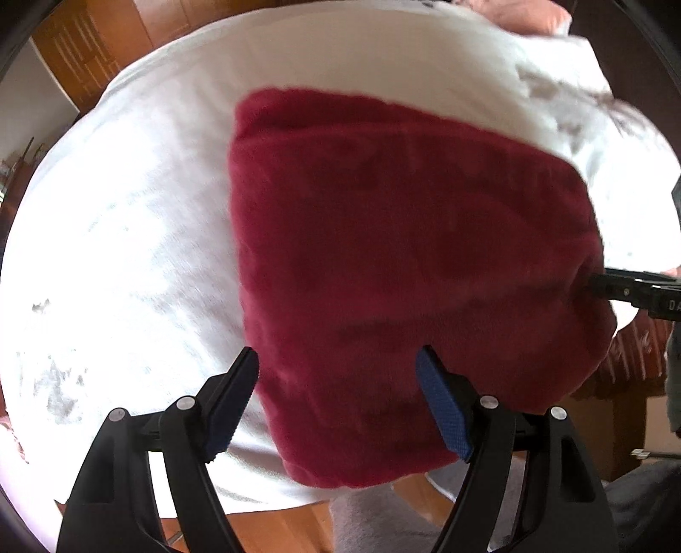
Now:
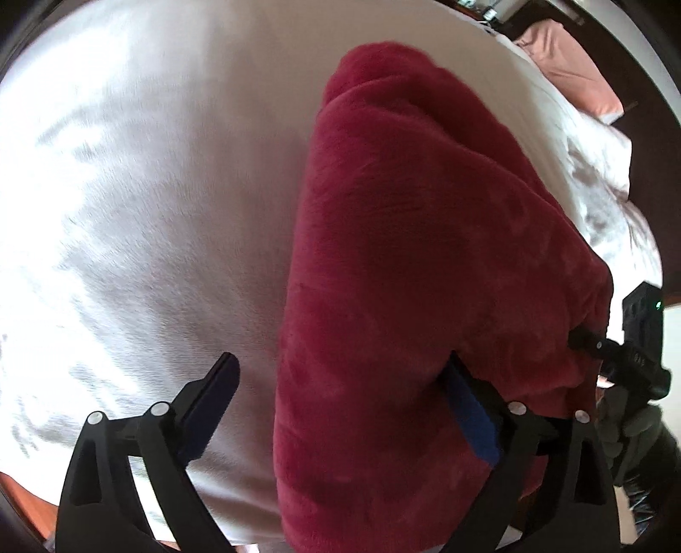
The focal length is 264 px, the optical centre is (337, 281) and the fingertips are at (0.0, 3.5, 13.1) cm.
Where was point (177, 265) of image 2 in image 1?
[194, 274]
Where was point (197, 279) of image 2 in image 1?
[208, 279]
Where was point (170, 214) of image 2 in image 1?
[185, 247]
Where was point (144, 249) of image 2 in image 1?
[175, 273]
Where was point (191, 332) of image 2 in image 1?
[210, 313]
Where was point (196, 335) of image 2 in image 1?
[212, 314]
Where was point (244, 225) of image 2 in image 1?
[227, 238]
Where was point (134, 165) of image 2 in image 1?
[158, 226]
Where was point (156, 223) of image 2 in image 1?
[179, 256]
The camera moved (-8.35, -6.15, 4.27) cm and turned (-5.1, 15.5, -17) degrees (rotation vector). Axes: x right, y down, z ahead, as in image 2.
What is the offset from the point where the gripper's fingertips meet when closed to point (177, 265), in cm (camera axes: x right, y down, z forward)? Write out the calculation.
Same point in image 1: (194, 274)
Lens distortion: too large to triangulate
Estimated depth ≈ 13.4 cm
Right of the camera ≈ -9.4 cm
Down from the camera ≈ -0.9 cm
From the fingertips = (right, down, depth) − fingertips = (-9.4, -0.9, 13.4) − (0.0, 3.5, 13.1) = (-9.4, -4.4, 0.3) cm
If I closed now, would that point be between the fingertips? no
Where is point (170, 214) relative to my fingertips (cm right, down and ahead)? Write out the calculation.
Same point in image 1: (185, 247)
Lens distortion: too large to triangulate
Estimated depth ≈ 13.4 cm
Right of the camera ≈ -10.2 cm
Down from the camera ≈ -4.1 cm
From the fingertips = (right, down, depth) − fingertips = (-10.2, -4.1, 13.4) − (0.0, 3.5, 13.1) = (-10.2, -7.6, 0.3) cm
If I closed now, would that point be between the fingertips? no
